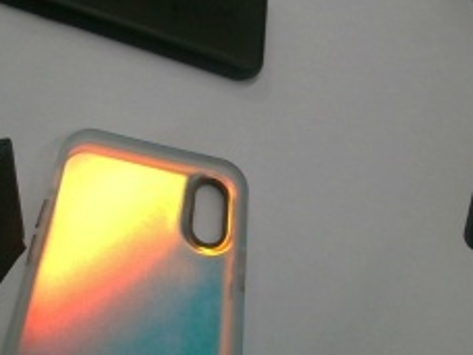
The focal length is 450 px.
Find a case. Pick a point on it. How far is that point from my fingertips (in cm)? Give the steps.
Where the fingertips would meet: at (235, 155), depth ≈ 11.2 cm
Case: at (140, 283), depth ≈ 16.0 cm
Ahead = object depth − fingertip depth = 16.0 − 11.2 = 4.8 cm
Right of the fingertips ≈ -2.9 cm
Down from the fingertips ≈ 4.6 cm
Distance = √(ahead² + right² + down²) = √(4.8² + (-2.9)² + 4.6²) = 7.3 cm
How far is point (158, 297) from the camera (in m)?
0.159
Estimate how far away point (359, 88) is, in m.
0.250
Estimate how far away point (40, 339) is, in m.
0.142
